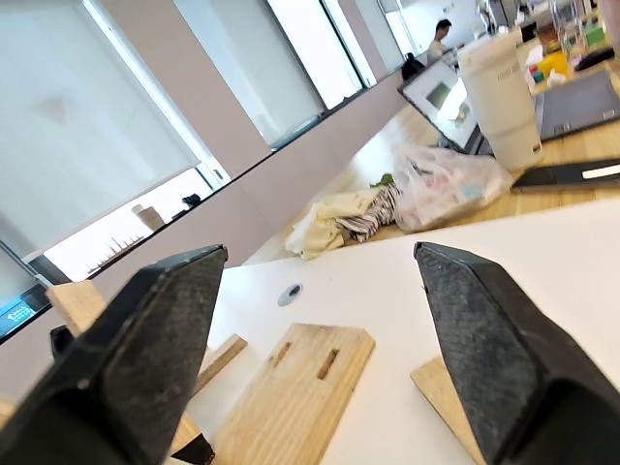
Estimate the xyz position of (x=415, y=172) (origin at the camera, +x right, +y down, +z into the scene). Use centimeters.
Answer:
(18.5, -13.1, 54.2)

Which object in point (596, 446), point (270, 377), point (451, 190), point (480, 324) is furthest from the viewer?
point (451, 190)

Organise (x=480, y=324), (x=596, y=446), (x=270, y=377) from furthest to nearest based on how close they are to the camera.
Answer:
(x=270, y=377), (x=480, y=324), (x=596, y=446)

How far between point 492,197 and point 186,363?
53.3 cm

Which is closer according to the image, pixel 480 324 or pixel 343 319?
pixel 480 324

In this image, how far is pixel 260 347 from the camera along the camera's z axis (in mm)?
486

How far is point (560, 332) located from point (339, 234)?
596 mm

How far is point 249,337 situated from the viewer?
0.528m

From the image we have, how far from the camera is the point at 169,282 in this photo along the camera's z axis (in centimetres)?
6.7

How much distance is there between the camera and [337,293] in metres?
0.487

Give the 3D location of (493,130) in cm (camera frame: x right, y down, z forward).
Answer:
(30.1, -19.1, 49.5)

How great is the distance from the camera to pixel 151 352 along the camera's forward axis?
0.061m

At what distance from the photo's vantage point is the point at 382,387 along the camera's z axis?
0.294 meters

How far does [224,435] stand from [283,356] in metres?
0.104

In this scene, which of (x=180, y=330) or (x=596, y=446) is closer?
(x=596, y=446)

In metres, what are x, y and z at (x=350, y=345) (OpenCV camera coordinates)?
(0.041, 0.117, 0.339)

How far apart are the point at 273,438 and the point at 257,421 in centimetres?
3.5

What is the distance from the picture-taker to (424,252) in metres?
0.096

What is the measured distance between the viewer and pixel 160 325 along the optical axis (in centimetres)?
6.4

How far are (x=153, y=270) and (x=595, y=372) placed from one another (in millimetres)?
89

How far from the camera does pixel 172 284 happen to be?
6.8 cm

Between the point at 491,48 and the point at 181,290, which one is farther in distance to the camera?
the point at 491,48
